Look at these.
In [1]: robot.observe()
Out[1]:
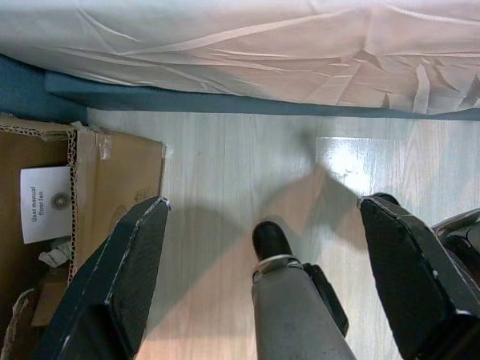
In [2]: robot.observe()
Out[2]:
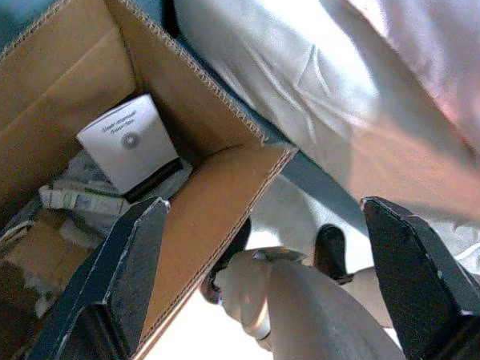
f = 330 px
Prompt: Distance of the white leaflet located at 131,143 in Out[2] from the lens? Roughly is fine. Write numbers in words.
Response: five hundred one millimetres

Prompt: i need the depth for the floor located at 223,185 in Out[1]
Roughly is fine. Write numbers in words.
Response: six hundred sixty-two millimetres

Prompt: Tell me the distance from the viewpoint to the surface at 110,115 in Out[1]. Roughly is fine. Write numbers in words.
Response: six hundred fifty-seven millimetres

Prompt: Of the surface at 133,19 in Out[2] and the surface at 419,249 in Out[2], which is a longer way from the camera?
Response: the surface at 133,19 in Out[2]

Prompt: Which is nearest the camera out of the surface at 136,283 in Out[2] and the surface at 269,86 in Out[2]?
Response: the surface at 136,283 in Out[2]

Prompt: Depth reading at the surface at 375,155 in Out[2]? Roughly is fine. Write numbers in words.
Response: three hundred forty-three millimetres

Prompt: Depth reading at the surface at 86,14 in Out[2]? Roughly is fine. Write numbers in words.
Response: two hundred eighty-seven millimetres

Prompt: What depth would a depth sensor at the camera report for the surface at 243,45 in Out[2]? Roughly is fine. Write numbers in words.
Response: three hundred forty-six millimetres

